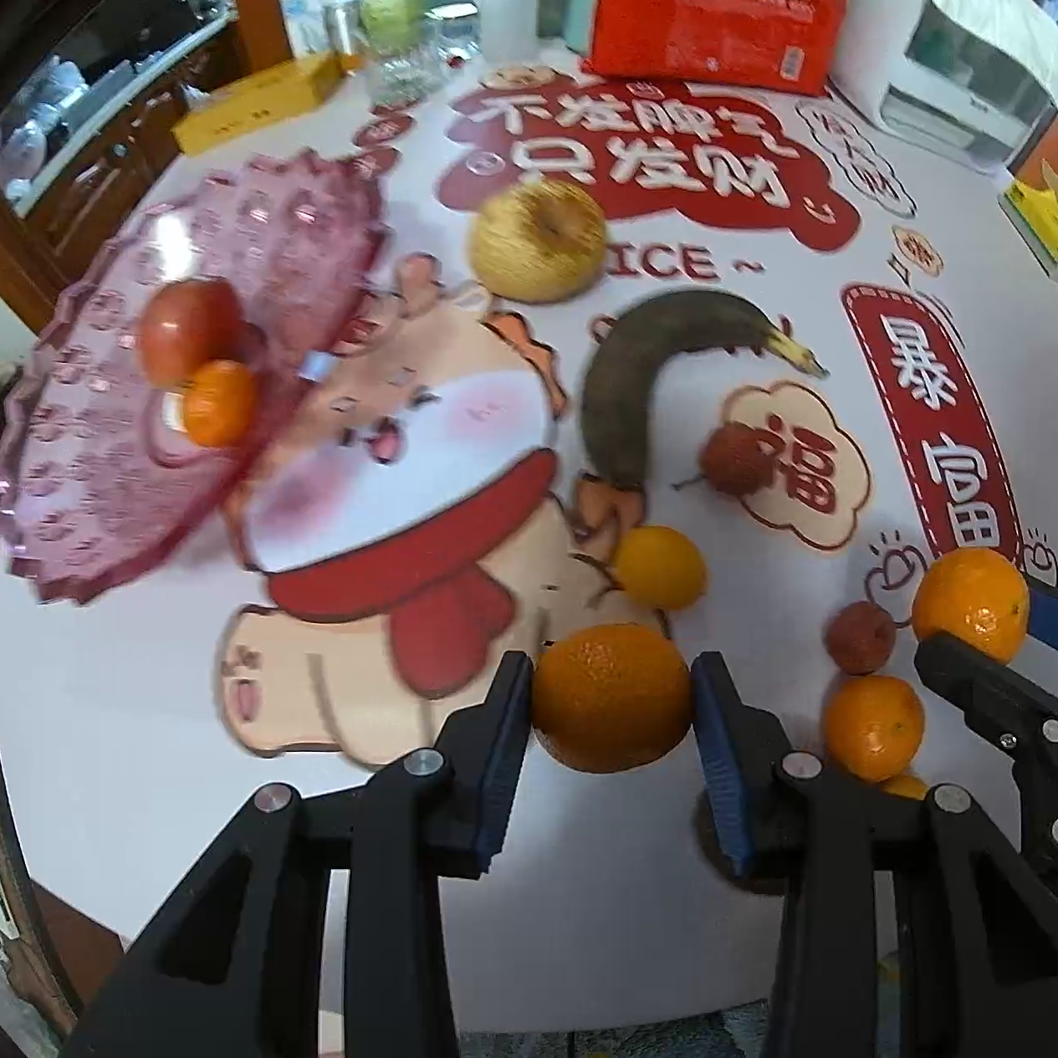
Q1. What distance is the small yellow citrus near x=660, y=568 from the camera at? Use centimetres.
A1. Maybe 19.1 cm.

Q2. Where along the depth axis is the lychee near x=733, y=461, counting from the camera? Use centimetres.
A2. I'd estimate 20.8 cm.

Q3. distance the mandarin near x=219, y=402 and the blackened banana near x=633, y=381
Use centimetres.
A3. About 19.4 cm apart.

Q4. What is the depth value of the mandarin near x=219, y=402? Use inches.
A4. About 7.2 in from the camera.

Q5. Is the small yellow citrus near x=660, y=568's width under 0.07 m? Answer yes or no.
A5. Yes.

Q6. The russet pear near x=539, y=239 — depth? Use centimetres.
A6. 21.0 cm, roughly.

